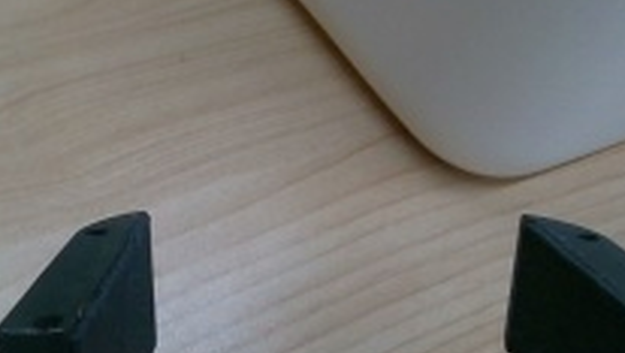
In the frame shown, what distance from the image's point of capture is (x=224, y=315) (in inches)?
6.42

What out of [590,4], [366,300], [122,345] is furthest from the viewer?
[366,300]

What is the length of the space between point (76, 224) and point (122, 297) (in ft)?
0.304

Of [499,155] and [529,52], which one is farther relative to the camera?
[499,155]

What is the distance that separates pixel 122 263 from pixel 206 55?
0.147 m

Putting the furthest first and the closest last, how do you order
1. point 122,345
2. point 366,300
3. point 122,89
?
point 122,89, point 366,300, point 122,345

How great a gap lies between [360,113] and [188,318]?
0.320 feet

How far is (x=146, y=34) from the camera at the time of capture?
221 mm

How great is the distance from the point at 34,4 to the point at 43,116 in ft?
0.167

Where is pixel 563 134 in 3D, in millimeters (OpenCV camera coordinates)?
(74, -12, 201)

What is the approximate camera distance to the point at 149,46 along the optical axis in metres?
0.217

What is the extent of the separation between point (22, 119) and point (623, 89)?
171 millimetres

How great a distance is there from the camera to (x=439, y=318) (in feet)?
0.592

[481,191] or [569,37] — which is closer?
[569,37]

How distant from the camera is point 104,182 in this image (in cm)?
17.9

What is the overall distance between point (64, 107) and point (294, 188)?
0.238 ft

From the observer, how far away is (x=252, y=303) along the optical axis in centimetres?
16.8

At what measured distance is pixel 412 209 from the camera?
0.665ft

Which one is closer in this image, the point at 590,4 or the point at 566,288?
the point at 566,288

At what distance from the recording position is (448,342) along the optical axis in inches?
6.94

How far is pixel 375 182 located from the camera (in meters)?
0.206

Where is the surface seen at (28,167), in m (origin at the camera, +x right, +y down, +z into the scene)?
(-0.078, -0.002, 0.175)

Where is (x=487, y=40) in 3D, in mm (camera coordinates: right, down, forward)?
(44, -34, 174)
